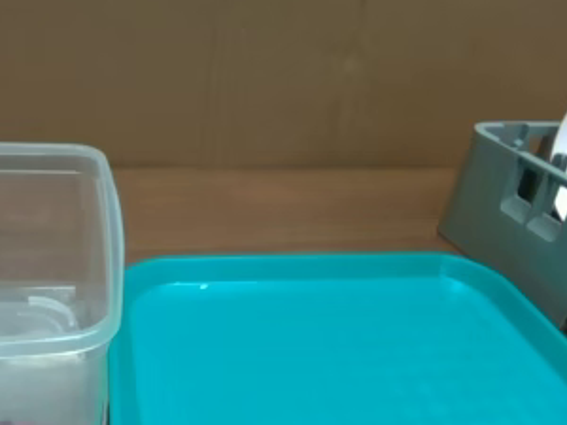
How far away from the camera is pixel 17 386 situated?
0.210 meters

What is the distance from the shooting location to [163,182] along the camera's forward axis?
23.01 inches

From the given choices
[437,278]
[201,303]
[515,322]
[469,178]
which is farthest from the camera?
[469,178]

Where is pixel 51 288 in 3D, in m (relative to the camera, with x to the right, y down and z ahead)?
(-0.149, 0.049, 0.386)

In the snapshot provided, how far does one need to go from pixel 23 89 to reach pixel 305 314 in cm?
32.9

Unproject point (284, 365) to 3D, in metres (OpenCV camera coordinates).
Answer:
(0.000, 0.094, 0.371)

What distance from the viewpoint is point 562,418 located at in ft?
1.200

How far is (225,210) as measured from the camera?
1.806 feet

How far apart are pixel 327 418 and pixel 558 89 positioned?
0.550 meters

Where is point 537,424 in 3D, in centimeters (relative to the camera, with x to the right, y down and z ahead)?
(14.9, 12.4, 35.7)

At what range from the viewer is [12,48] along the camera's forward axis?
0.527 meters

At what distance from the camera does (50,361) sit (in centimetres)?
21.2

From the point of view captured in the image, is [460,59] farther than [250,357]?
Yes

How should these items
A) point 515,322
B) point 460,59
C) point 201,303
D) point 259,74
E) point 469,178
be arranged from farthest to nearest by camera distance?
1. point 460,59
2. point 259,74
3. point 469,178
4. point 515,322
5. point 201,303

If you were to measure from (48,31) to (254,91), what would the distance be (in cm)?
19.6

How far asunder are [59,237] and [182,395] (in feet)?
0.413

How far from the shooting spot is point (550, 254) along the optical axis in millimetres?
467

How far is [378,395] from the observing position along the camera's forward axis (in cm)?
36.0

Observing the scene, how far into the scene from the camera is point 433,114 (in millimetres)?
690

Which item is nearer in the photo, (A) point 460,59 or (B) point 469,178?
(B) point 469,178

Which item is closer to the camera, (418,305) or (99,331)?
(99,331)

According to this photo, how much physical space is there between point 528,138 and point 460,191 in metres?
0.086

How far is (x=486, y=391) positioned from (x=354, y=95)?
0.360m
